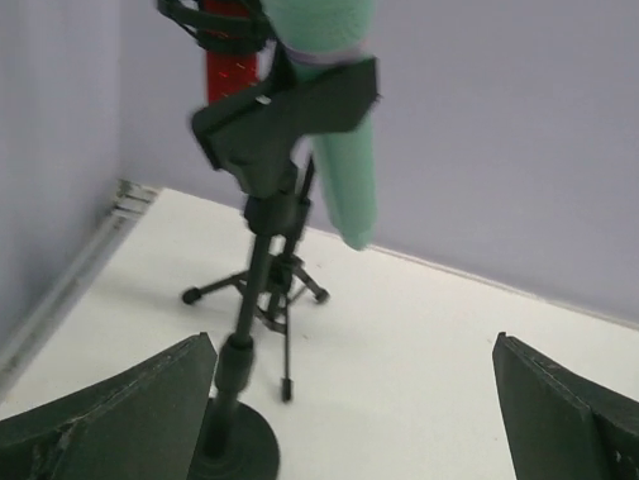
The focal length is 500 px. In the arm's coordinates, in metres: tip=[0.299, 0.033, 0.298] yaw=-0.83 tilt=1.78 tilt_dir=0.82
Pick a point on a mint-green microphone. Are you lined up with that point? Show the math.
Mint-green microphone: pixel (322, 14)
Spot straight below the gripper: below the image
Offset right in the image ≈ -0.036 m
Offset up in the image ≈ 0.102 m
Image right, in the arm's axes = (cos(yaw), sin(yaw)) = (cos(-0.83), sin(-0.83)) = (0.675, -0.738)
Image up, in the arm's axes = (-sin(yaw), cos(yaw)) = (0.738, 0.675)
Move = offset right × image right + offset up × image up = -0.036 × (0.675, -0.738) + 0.102 × (0.738, 0.675) = (0.051, 0.095) m
Target = tip + move = (0.299, 0.033) + (0.051, 0.095) = (0.350, 0.128) m
Distance to move = √(0.051² + 0.095²) = 0.108 m
Lined up (within 0.02 m)? 0.108 ≥ 0.02, so no
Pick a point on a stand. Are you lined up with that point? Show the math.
Stand: pixel (248, 133)
Spot straight below the gripper: below the image
Offset right in the image ≈ -0.054 m
Offset up in the image ≈ 0.097 m
Image right, in the arm's axes = (cos(yaw), sin(yaw)) = (cos(-0.83), sin(-0.83)) = (0.675, -0.738)
Image up, in the arm's axes = (-sin(yaw), cos(yaw)) = (0.738, 0.675)
Move = offset right × image right + offset up × image up = -0.054 × (0.675, -0.738) + 0.097 × (0.738, 0.675) = (0.035, 0.105) m
Target = tip + move = (0.299, 0.033) + (0.035, 0.105) = (0.334, 0.138) m
Distance to move = √(0.035² + 0.105²) = 0.111 m
Lined up (within 0.02 m)? 0.111 ≥ 0.02, so no
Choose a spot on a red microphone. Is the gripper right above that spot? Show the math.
Red microphone: pixel (232, 74)
Spot straight below the gripper: below the image
Offset right in the image ≈ -0.095 m
Offset up in the image ≈ 0.264 m
Image right, in the arm's axes = (cos(yaw), sin(yaw)) = (cos(-0.83), sin(-0.83)) = (0.675, -0.738)
Image up, in the arm's axes = (-sin(yaw), cos(yaw)) = (0.738, 0.675)
Move = offset right × image right + offset up × image up = -0.095 × (0.675, -0.738) + 0.264 × (0.738, 0.675) = (0.131, 0.248) m
Target = tip + move = (0.299, 0.033) + (0.131, 0.248) = (0.430, 0.281) m
Distance to move = √(0.131² + 0.248²) = 0.280 m
Lined up (within 0.02 m)? 0.280 ≥ 0.02, so no
